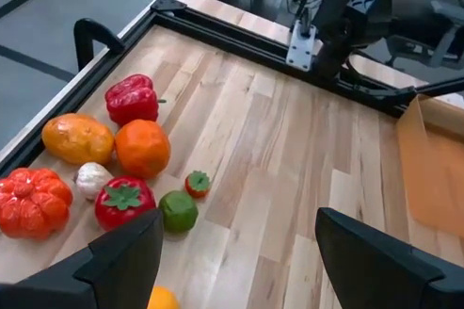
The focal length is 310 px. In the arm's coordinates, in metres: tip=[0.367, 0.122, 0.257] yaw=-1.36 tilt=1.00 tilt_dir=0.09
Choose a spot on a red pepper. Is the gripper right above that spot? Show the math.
Red pepper: pixel (132, 98)
Spot straight below the gripper: below the picture
Gap right in the picture ~ -0.093 m
Gap up in the picture ~ 0.283 m
Picture right, in the arm's axes = (cos(yaw), sin(yaw)) = (cos(-1.36), sin(-1.36)) = (0.209, -0.978)
Picture up, in the arm's axes = (-sin(yaw), cos(yaw)) = (0.978, 0.209)
Move = gap right * picture right + gap up * picture up = -0.093 * (0.209, -0.978) + 0.283 * (0.978, 0.209) = (0.257, 0.150) m
Goal = tip + move = (0.367, 0.122) + (0.257, 0.150) = (0.624, 0.272) m
Distance to move = sqrt(0.257**2 + 0.150**2) = 0.298 m
Lined up (within 0.02 m)? 0.298 >= 0.02, so no
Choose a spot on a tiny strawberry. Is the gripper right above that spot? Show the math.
Tiny strawberry: pixel (198, 183)
Spot straight below the gripper: below the picture
Gap right in the picture ~ 0.008 m
Gap up in the picture ~ 0.179 m
Picture right, in the arm's axes = (cos(yaw), sin(yaw)) = (cos(-1.36), sin(-1.36)) = (0.209, -0.978)
Picture up, in the arm's axes = (-sin(yaw), cos(yaw)) = (0.978, 0.209)
Move = gap right * picture right + gap up * picture up = 0.008 * (0.209, -0.978) + 0.179 * (0.978, 0.209) = (0.177, 0.030) m
Goal = tip + move = (0.367, 0.122) + (0.177, 0.030) = (0.544, 0.152) m
Distance to move = sqrt(0.177**2 + 0.030**2) = 0.180 m
Lined up (within 0.02 m)? 0.180 >= 0.02, so no
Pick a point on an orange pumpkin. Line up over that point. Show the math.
Orange pumpkin: pixel (29, 202)
Spot straight below the gripper: below the picture
Gap right in the picture ~ -0.169 m
Gap up in the picture ~ 0.111 m
Picture right, in the arm's axes = (cos(yaw), sin(yaw)) = (cos(-1.36), sin(-1.36)) = (0.209, -0.978)
Picture up, in the arm's axes = (-sin(yaw), cos(yaw)) = (0.978, 0.209)
Move = gap right * picture right + gap up * picture up = -0.169 * (0.209, -0.978) + 0.111 * (0.978, 0.209) = (0.073, 0.188) m
Goal = tip + move = (0.367, 0.122) + (0.073, 0.188) = (0.440, 0.310) m
Distance to move = sqrt(0.073**2 + 0.188**2) = 0.202 m
Lined up to begin with (within 0.02 m)? 0.202 >= 0.02, so no
